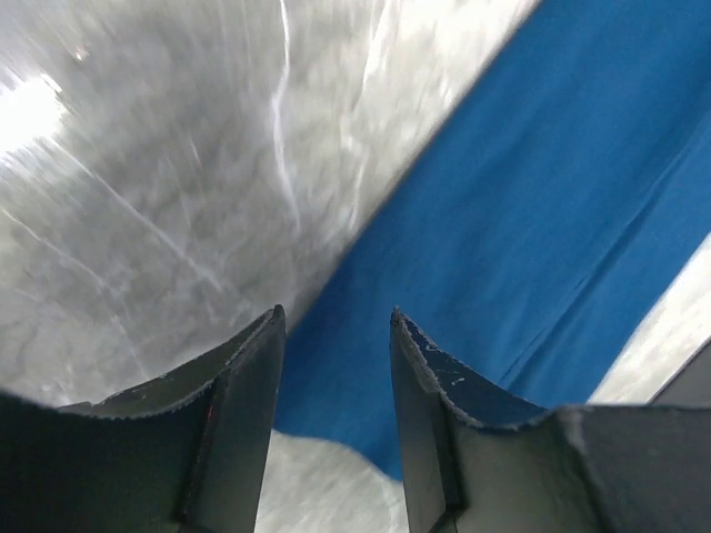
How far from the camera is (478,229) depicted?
18.5 cm

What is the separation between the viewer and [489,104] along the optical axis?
0.556 ft

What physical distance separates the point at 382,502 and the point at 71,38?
0.24 m

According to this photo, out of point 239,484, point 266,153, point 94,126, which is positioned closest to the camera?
point 239,484

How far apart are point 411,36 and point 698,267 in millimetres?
278

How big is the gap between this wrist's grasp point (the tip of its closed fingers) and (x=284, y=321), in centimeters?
1.9

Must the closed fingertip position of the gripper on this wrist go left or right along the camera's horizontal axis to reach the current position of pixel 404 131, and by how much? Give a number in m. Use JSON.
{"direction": "right", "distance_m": 0.025}

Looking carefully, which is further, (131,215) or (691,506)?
(131,215)

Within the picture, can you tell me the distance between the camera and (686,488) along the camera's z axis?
0.03 metres

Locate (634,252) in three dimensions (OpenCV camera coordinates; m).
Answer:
(0.154, -0.009, 0.236)

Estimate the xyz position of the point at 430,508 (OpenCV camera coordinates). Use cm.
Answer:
(1.3, 4.1, 7.4)

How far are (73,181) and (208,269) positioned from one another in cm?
4.6

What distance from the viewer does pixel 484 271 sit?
0.635 ft

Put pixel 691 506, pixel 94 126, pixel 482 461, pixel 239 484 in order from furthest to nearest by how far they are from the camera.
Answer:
pixel 94 126 > pixel 239 484 > pixel 482 461 > pixel 691 506

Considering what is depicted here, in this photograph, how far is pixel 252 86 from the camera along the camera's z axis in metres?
0.13

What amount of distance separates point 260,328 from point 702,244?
0.30 meters

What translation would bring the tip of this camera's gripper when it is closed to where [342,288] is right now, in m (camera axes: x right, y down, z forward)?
(0.002, -0.010, 0.022)

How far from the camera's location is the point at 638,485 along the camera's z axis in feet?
0.10

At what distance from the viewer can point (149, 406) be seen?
6.8 cm

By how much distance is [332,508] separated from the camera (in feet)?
0.71

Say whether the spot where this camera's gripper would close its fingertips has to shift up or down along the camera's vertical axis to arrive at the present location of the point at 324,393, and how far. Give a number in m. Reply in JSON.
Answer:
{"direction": "down", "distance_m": 0.035}

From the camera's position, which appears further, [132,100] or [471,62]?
[471,62]

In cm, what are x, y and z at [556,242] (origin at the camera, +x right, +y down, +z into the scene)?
(9.5, -1.3, 20.4)

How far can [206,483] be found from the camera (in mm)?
74

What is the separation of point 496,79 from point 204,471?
165mm

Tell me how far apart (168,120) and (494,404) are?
0.11m

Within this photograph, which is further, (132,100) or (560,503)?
(132,100)
